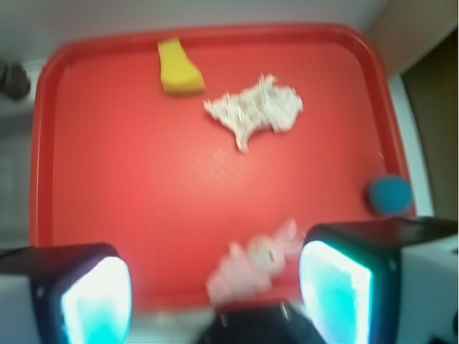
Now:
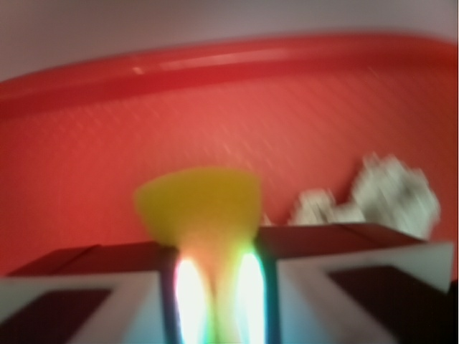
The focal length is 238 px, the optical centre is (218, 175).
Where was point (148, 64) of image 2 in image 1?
[159, 37]
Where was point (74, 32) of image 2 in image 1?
[126, 23]
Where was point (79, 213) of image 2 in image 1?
[117, 103]
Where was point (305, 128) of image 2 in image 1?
[231, 67]
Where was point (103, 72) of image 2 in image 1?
[138, 39]
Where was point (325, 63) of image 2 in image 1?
[240, 39]
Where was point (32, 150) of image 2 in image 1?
[96, 74]
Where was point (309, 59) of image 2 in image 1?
[232, 38]
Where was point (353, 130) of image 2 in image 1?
[254, 69]
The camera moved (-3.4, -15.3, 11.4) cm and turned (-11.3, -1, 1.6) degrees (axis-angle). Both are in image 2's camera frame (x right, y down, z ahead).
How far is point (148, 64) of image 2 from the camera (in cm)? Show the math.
Match in image 1: (159, 37)
Lens distortion: too large to triangulate
Depth by eye: about 12.2 cm
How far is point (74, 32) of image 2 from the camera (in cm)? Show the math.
Match in image 1: (126, 23)
Lens distortion: too large to triangulate
Depth by eye: about 12.0 cm
